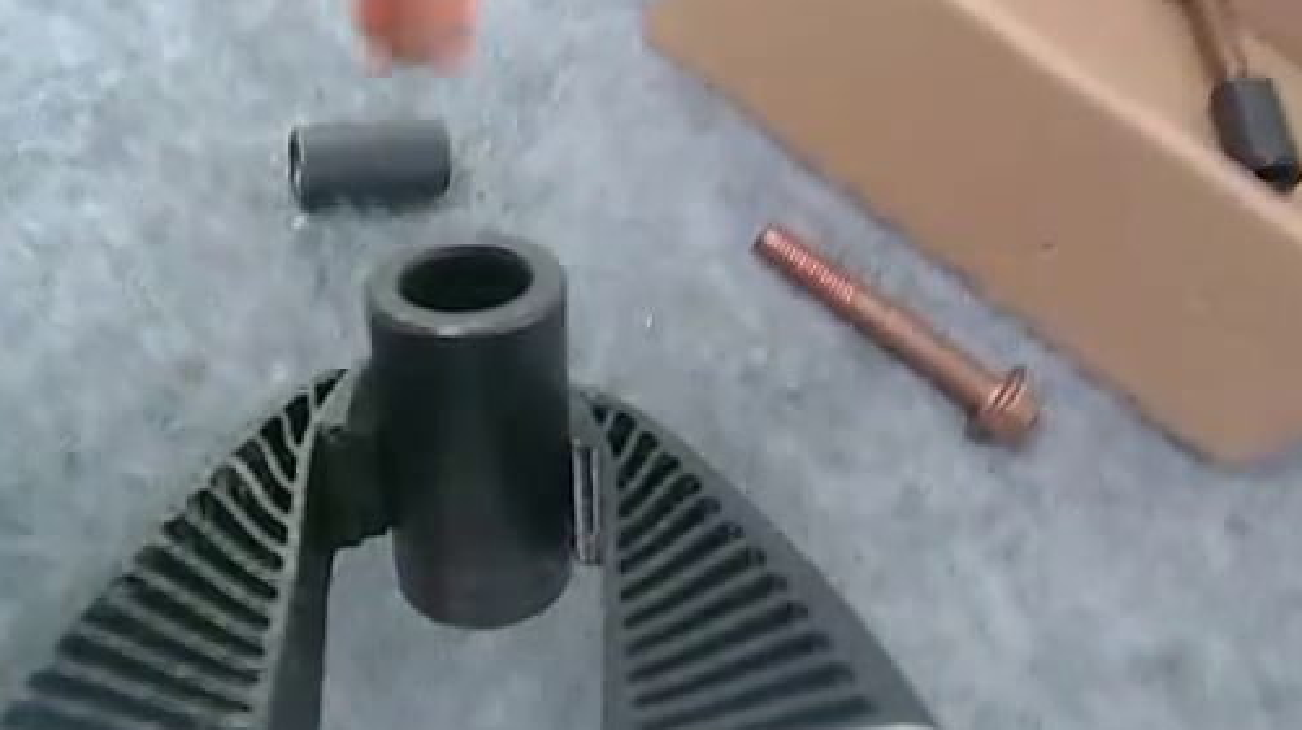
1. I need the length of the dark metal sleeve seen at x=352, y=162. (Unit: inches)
Around 1.4 in, longest side.
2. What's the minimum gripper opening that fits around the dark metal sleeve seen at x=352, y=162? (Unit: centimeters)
1.8 cm
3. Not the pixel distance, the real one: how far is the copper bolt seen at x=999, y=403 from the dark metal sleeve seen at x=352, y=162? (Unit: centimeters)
Close to 15.5 cm.
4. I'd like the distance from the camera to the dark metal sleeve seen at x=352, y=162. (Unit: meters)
Around 0.257 m.
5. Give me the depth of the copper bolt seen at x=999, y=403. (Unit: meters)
It's about 0.264 m away.
